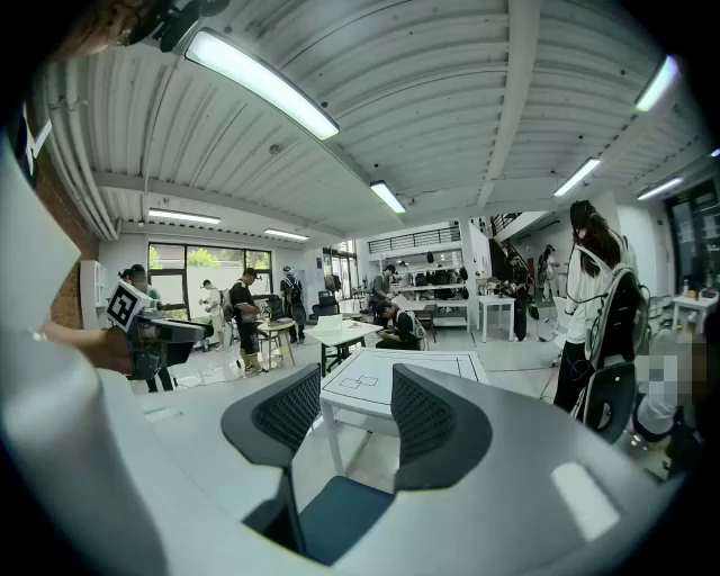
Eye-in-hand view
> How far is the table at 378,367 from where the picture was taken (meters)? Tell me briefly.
The depth of the table at 378,367 is 0.9m.
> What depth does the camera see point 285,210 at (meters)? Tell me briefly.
Point 285,210 lies at roughly 3.1m from the camera.
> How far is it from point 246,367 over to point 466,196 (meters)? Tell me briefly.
In the real scene, point 246,367 and point 466,196 are separated by 5.1m, point to point.
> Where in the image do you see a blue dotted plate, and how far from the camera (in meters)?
I'd need a view that shows the blue dotted plate, and this one doesn't.
